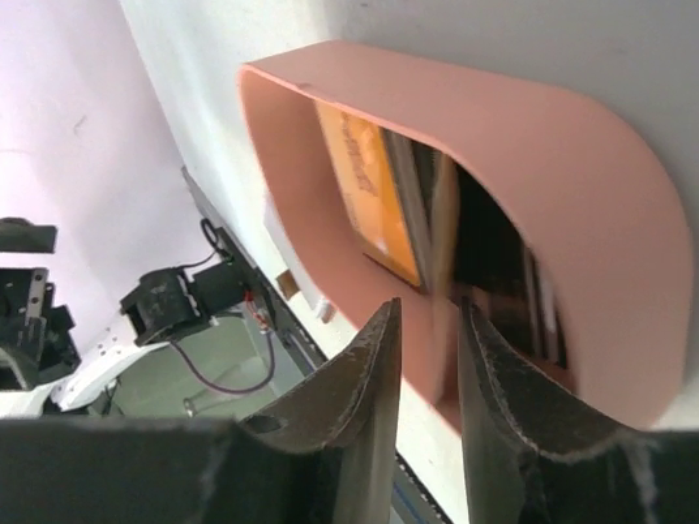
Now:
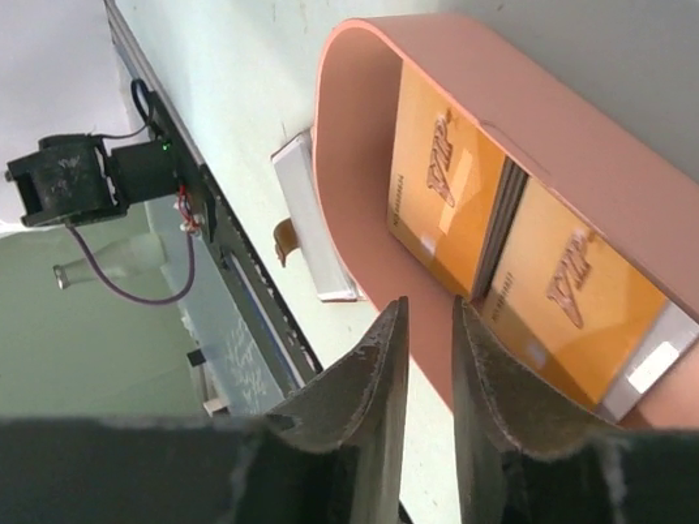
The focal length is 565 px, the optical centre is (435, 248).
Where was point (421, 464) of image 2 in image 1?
[411, 428]
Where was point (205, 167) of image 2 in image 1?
[257, 269]
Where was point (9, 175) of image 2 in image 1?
[122, 310]
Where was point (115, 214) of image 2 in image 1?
[200, 324]
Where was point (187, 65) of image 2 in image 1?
[225, 192]
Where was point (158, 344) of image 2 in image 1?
hidden
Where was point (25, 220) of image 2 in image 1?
[136, 342]
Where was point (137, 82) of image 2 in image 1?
[204, 221]
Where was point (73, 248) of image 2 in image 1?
[201, 386]
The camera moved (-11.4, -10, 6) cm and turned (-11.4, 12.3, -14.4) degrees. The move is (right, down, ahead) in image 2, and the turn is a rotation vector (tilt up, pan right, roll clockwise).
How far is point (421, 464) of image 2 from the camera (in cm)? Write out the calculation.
Match in image 1: (411, 428)
Lens distortion: small
With the camera's turn undone = (411, 428) rotated by (11.4, -12.3, 14.4) degrees = (260, 289)
Parallax in y = 289 - 464 = -175 px
Pixels from centre = 289 - 248 = 41 px
Depth = (focal length * move down - pixels from centre * move ahead) / parallax = (565 * (-10) - 41 * 6) / (-175) = (-5650 - 246) / (-175) = -5896 / (-175) = 33.7 cm
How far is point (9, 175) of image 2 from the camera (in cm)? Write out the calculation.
Match in image 1: (122, 310)
Lens distortion: small
With the camera's turn undone = (122, 310) rotated by (11.4, -12.3, 14.4) degrees = (-58, 87)
Parallax in y = 87 - 175 = -88 px
Pixels from centre = 87 - 248 = -161 px
Depth = (focal length * move down - pixels from centre * move ahead) / parallax = (565 * (-10) - (-161) * 6) / (-88) = (-5650 - (-966)) / (-88) = -4684 / (-88) = 53.2 cm
